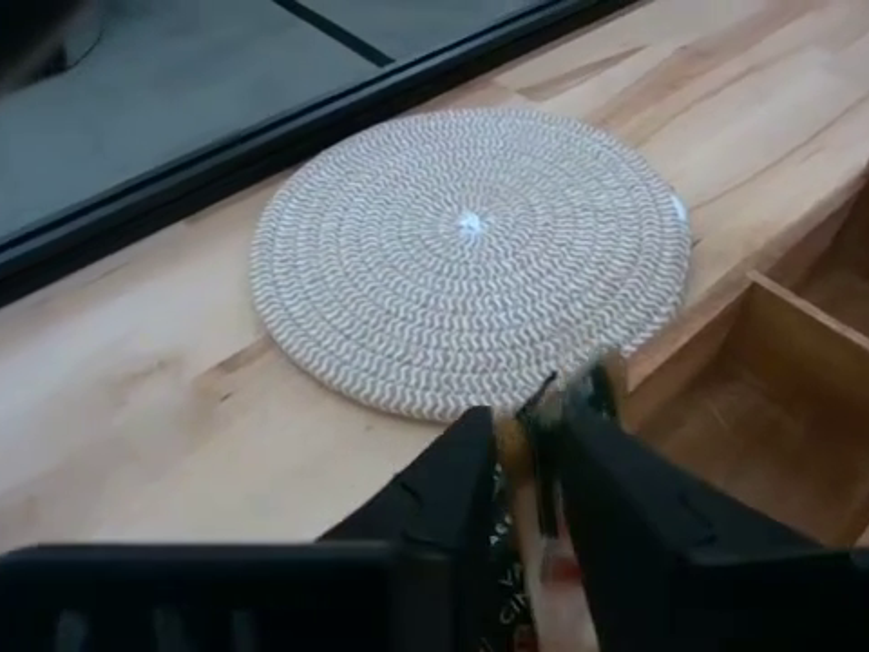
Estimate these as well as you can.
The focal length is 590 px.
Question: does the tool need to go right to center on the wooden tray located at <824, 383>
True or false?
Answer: true

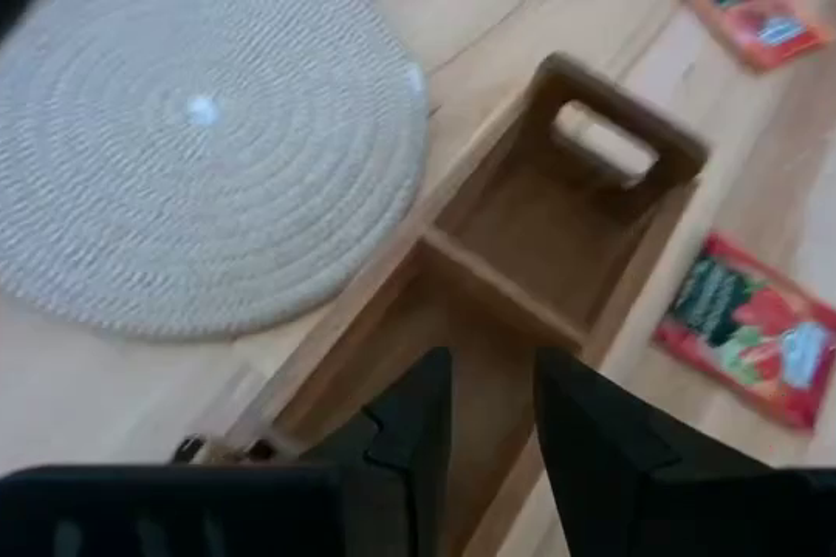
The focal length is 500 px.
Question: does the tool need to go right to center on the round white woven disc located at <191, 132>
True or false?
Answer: false

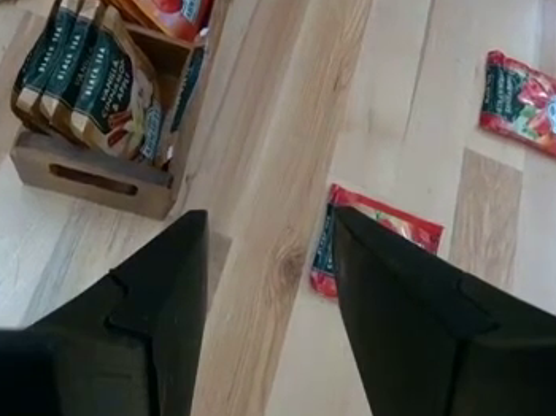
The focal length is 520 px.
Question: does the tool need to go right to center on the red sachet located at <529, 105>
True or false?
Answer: true

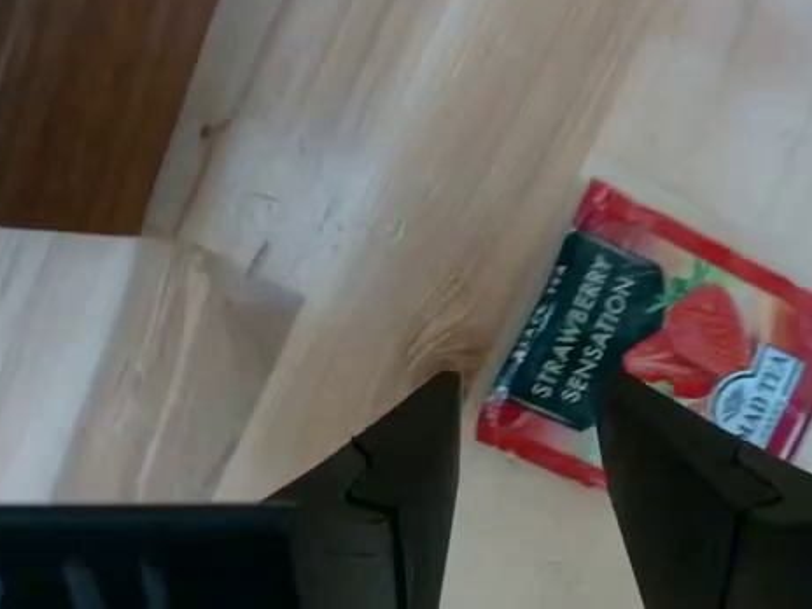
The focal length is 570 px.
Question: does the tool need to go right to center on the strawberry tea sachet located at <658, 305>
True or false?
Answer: true

